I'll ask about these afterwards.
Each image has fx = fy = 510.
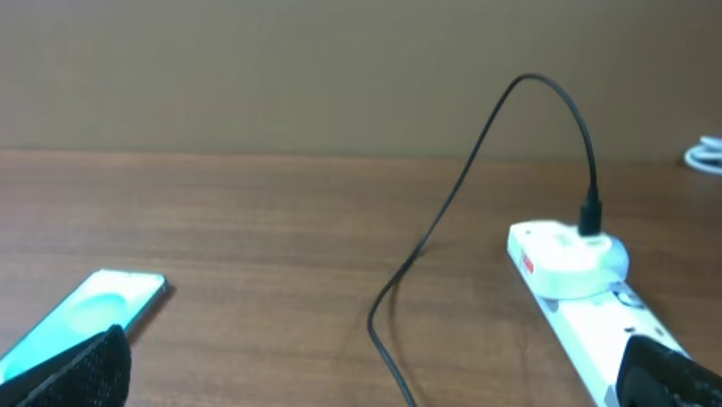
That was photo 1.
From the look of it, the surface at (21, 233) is 0.506 metres from the camera.
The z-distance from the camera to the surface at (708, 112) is 0.571 metres.
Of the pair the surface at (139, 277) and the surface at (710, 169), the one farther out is the surface at (710, 169).
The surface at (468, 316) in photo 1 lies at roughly 0.382 metres from the camera.
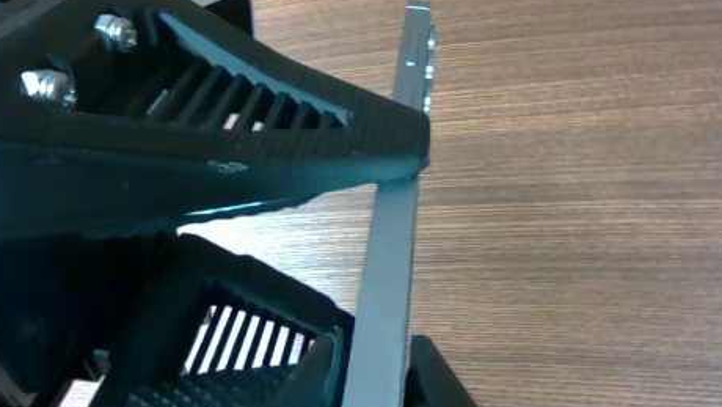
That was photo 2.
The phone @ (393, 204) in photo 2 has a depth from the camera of 0.092 metres.
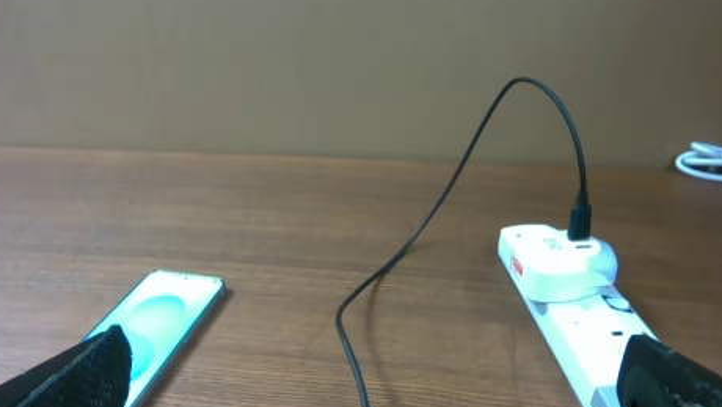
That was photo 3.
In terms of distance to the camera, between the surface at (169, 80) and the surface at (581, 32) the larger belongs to the surface at (169, 80).
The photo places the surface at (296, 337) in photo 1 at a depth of 0.369 metres.
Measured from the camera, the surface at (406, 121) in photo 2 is 0.096 metres away.
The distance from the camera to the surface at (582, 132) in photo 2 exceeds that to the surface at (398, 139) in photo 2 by 0.251 metres.
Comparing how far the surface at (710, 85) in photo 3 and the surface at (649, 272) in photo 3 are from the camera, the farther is the surface at (710, 85) in photo 3.
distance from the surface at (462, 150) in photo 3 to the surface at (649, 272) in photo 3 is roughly 0.266 metres
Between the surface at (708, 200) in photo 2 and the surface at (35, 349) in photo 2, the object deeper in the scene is the surface at (708, 200) in photo 2.
